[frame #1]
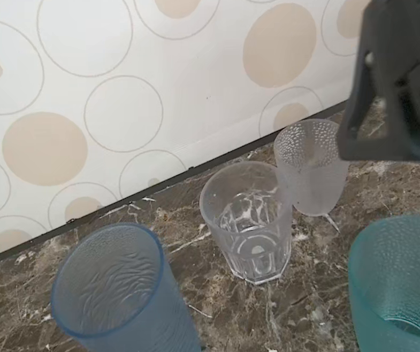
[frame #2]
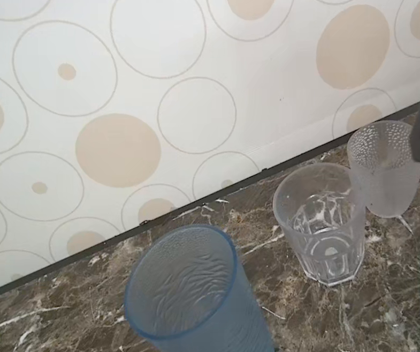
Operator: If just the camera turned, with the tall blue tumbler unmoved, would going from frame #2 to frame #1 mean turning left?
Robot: no
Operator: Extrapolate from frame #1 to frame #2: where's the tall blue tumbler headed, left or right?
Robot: right
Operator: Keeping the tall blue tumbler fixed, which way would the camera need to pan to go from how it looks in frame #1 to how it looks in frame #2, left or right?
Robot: left
